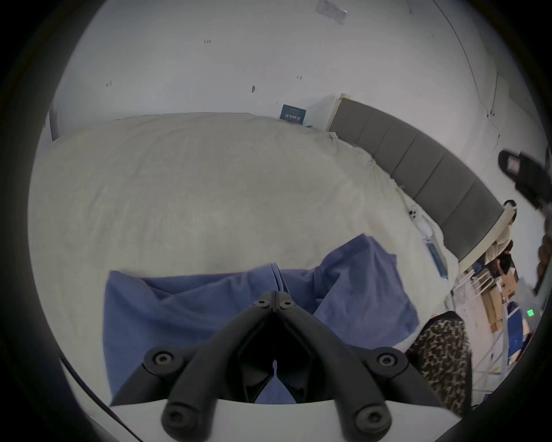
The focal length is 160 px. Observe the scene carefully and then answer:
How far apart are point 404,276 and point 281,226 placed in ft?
0.973

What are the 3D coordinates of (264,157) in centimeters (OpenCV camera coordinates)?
(-3.4, -17.5, 42.5)

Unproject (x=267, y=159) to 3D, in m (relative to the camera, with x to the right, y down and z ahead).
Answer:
(-0.024, -0.168, 0.423)

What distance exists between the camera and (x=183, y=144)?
0.379 m

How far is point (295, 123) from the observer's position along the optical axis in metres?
0.974

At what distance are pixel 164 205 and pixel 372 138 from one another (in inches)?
36.51

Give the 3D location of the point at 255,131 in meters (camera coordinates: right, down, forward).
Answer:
(-0.084, -0.355, 0.580)

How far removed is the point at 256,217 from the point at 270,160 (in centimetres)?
22.2

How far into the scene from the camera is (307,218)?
1.003 ft

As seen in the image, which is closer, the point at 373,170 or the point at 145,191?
the point at 145,191

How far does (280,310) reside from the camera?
8.1 cm

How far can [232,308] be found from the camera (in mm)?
146

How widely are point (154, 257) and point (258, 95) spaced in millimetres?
1068

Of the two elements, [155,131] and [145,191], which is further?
[155,131]

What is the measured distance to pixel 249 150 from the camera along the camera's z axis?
437 millimetres

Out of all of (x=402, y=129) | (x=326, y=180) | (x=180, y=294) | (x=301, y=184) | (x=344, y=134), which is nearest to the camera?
(x=180, y=294)

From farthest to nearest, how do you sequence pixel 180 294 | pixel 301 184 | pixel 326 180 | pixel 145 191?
pixel 326 180, pixel 301 184, pixel 145 191, pixel 180 294

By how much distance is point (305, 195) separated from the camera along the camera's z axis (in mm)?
353

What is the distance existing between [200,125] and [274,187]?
45.9cm

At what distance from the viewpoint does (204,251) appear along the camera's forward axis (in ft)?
0.667

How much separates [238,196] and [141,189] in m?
0.192

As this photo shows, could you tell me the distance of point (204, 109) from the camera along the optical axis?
786mm

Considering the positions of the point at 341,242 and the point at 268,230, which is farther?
the point at 341,242
